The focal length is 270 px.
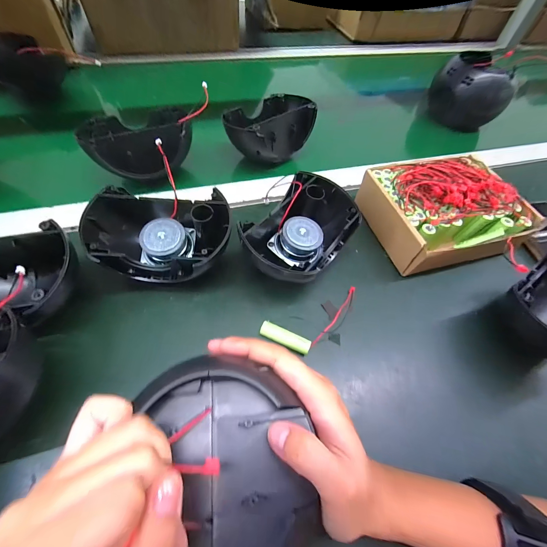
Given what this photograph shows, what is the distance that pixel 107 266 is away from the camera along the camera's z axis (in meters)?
0.249

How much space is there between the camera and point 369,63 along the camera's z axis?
28.16 inches

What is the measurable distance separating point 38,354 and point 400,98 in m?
0.901

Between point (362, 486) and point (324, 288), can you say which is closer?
point (362, 486)

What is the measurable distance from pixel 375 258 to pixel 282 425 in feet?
0.789

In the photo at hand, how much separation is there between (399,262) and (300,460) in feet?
0.815

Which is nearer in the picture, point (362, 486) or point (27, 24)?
point (362, 486)

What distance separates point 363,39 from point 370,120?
0.609ft

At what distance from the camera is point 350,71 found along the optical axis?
745mm

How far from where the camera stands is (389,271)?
326 mm

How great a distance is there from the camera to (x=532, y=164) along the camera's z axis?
455mm

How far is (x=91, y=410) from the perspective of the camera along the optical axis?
0.144 meters

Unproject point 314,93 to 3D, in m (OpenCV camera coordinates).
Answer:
(0.122, -0.534, 0.802)

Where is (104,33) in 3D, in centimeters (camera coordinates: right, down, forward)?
(-33.4, -47.4, 53.5)

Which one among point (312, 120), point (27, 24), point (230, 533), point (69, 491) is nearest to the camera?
point (69, 491)

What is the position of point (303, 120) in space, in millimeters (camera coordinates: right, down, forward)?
(42, -214, 378)

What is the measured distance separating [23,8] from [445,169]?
2.461 feet

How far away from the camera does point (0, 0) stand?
1.511 feet

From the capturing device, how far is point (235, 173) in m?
0.466

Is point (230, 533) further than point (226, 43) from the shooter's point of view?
No

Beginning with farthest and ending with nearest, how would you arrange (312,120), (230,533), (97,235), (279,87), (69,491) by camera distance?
1. (279,87)
2. (312,120)
3. (97,235)
4. (230,533)
5. (69,491)

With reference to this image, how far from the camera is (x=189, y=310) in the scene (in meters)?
0.286

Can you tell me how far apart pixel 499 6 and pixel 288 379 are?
1124mm
